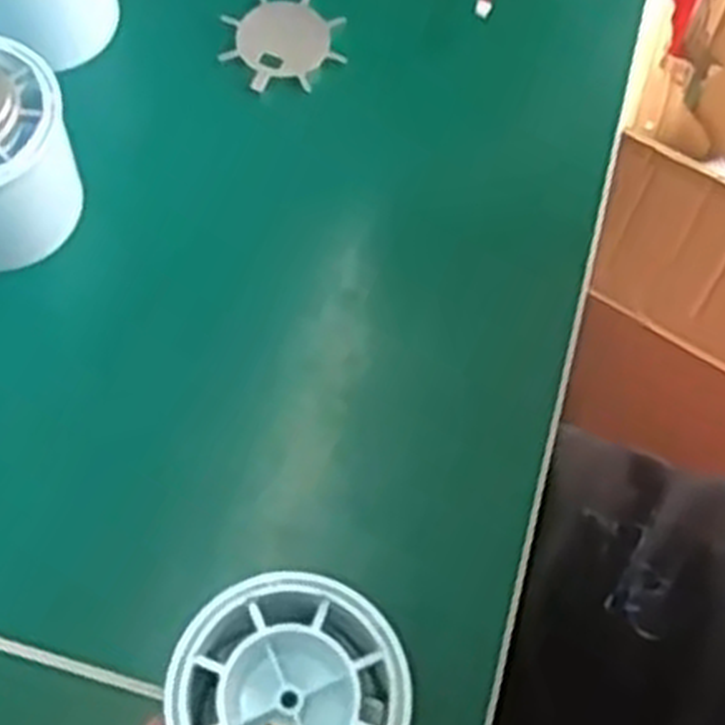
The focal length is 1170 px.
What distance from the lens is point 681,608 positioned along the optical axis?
1.398 ft

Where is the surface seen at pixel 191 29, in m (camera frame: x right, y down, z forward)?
(-0.063, -0.123, 0.424)

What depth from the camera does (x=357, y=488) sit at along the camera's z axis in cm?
44.6

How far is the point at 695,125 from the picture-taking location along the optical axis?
1.11 metres

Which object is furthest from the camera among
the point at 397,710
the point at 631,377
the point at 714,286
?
the point at 631,377

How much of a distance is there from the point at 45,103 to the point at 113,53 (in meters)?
0.10

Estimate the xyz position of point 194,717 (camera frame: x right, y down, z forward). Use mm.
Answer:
(-39, 82, 276)

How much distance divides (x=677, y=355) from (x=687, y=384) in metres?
0.03

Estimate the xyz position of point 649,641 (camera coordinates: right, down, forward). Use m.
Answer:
(0.103, 0.100, 0.429)

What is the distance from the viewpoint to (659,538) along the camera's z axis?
1.480ft

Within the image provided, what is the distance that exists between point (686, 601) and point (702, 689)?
31 mm

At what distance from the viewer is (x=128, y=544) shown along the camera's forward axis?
17.01 inches

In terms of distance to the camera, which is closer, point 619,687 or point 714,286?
point 619,687

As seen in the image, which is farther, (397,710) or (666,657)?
(666,657)

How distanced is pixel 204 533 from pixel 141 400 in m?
0.06

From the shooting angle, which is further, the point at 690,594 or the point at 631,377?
the point at 631,377

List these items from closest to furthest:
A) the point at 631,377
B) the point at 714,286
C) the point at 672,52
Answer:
1. the point at 714,286
2. the point at 631,377
3. the point at 672,52

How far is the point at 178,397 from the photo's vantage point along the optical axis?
440mm

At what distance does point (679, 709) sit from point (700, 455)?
1.708ft

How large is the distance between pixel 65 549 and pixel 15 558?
1.7 centimetres

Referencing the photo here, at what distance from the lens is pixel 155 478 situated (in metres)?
0.44

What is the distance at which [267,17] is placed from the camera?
405 millimetres

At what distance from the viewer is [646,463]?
485 mm
